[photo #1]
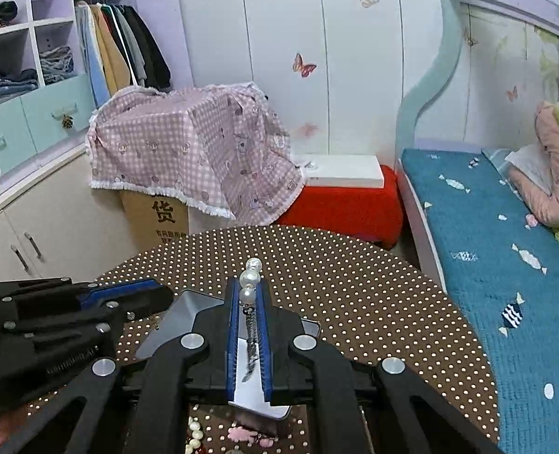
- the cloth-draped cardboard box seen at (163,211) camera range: 1063 millimetres
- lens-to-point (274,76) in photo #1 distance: 1341 millimetres
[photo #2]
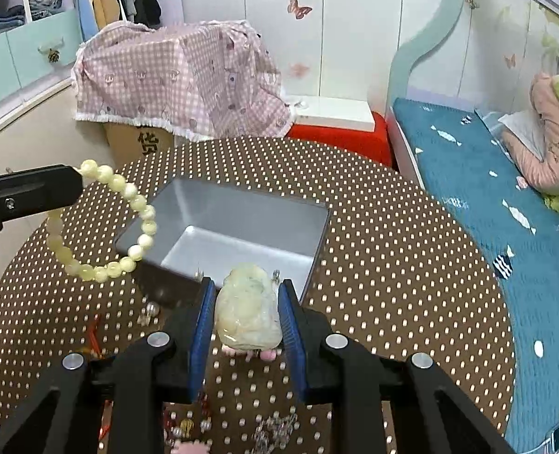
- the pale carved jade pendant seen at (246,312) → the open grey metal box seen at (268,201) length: 127 millimetres
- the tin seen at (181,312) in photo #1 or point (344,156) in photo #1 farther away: point (344,156) in photo #1
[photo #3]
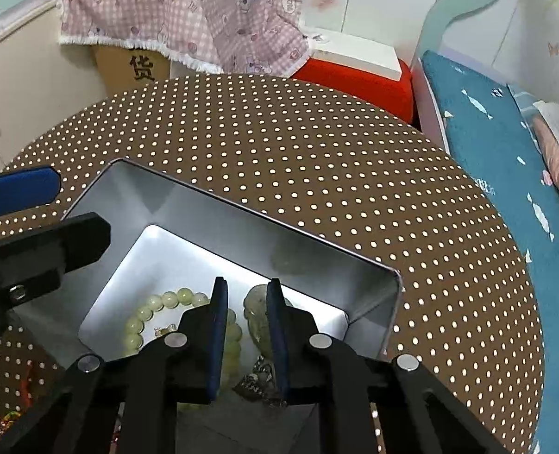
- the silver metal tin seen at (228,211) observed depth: 118 millimetres
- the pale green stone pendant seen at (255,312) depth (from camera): 146 millimetres
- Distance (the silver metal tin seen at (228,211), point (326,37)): 1273 millimetres
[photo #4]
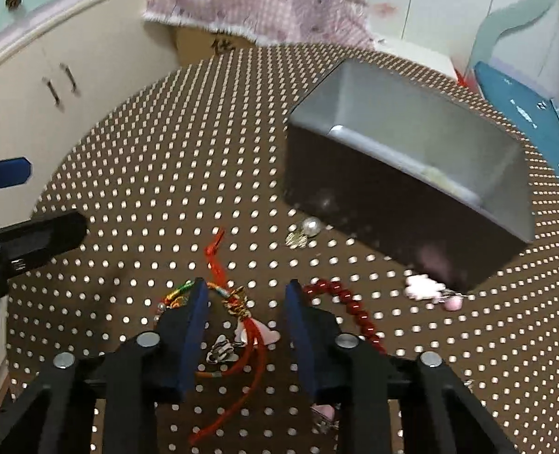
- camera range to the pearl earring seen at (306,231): 171 millimetres
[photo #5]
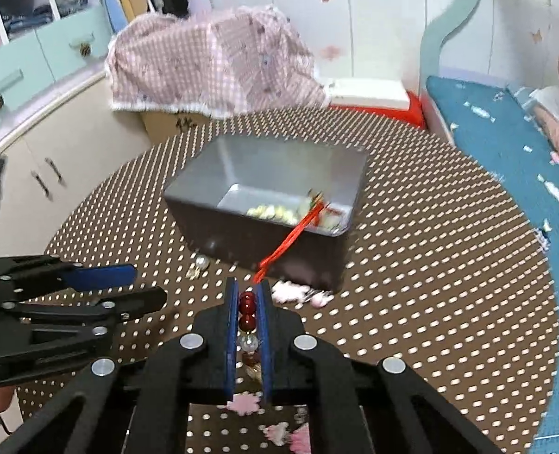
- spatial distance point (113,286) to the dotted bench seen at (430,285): 247 millimetres
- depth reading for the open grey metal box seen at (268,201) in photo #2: 230 millimetres
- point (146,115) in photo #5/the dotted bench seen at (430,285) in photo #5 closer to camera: the dotted bench seen at (430,285) in photo #5
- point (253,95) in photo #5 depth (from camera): 1035 millimetres
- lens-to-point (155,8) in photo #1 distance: 1085 millimetres
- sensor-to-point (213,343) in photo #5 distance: 78 millimetres
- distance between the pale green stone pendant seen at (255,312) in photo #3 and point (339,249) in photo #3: 65 millimetres
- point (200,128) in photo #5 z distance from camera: 424 millimetres
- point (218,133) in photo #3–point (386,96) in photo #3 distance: 1031 millimetres
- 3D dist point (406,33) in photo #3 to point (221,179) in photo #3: 1367 millimetres
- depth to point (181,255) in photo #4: 164 millimetres
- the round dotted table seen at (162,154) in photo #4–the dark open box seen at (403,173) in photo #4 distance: 177 millimetres
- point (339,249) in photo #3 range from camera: 106 millimetres
